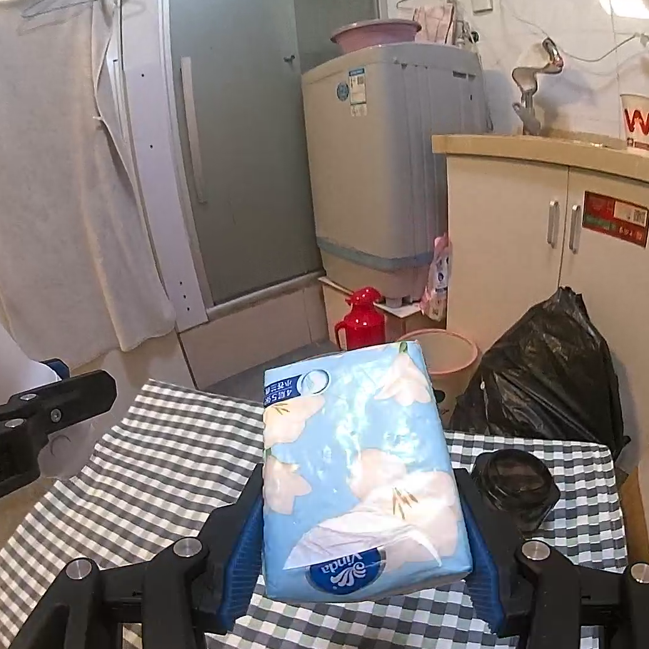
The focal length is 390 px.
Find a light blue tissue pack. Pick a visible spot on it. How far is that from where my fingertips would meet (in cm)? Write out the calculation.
Where the fingertips would meet: pixel (365, 481), depth ≈ 12.9 cm
Light blue tissue pack: pixel (363, 514), depth ≈ 8.9 cm
Ahead = object depth − fingertip depth = 8.9 − 12.9 = -4.0 cm
Right of the fingertips ≈ -0.1 cm
Down from the fingertips ≈ -0.3 cm
Straight-line distance = √(ahead² + right² + down²) = √((-4.0)² + (-0.1)² + (-0.3)²) = 4.0 cm
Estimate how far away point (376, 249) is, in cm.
109.3
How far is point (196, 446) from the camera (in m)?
0.388
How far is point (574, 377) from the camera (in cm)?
67.8
